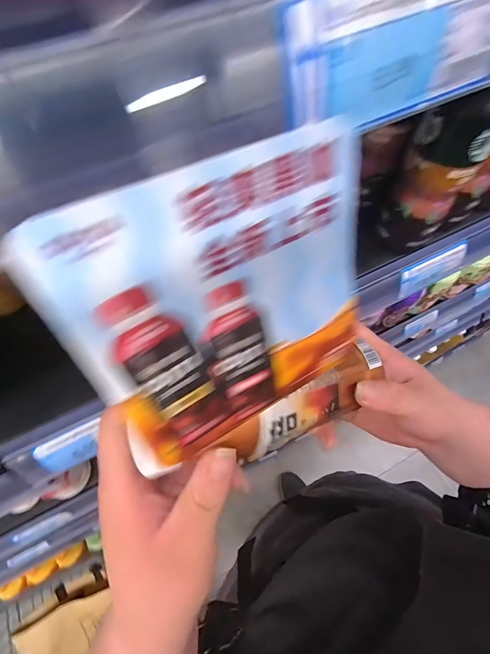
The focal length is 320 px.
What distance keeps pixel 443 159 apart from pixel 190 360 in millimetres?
249

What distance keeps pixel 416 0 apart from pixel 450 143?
0.162 meters

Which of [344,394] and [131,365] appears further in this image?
[344,394]

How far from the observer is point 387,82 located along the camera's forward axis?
0.105 m

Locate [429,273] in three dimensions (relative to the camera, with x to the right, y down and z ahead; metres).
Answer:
(0.191, -0.055, 0.336)

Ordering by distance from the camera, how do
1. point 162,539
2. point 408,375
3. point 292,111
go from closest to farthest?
point 292,111, point 162,539, point 408,375

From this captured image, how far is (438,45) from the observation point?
106 mm

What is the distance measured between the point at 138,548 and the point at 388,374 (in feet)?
0.677

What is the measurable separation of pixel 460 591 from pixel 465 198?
0.311 m

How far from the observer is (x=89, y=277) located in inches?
2.76

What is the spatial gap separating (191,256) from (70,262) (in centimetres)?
2.6

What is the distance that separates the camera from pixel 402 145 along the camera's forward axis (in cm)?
25.9

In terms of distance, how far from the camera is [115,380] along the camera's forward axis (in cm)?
8.5

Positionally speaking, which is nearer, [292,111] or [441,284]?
[292,111]

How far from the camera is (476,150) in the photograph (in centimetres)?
22.2

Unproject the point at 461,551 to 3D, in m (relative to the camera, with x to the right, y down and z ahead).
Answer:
(0.166, 0.172, 0.247)

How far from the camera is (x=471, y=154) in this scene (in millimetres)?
226

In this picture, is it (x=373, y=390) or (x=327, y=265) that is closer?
(x=327, y=265)

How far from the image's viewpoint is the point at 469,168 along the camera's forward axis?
23.8 centimetres

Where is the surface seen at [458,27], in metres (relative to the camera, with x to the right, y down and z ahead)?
(0.068, -0.096, 0.105)

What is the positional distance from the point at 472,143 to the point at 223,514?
1.318 m

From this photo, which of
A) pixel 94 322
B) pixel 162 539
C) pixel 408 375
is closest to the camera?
pixel 94 322

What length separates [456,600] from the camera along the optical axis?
0.716 ft
